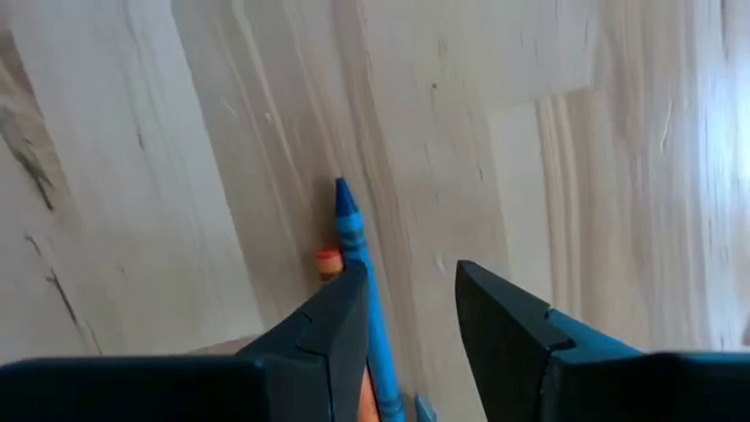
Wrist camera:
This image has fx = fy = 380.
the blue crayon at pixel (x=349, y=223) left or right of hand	left
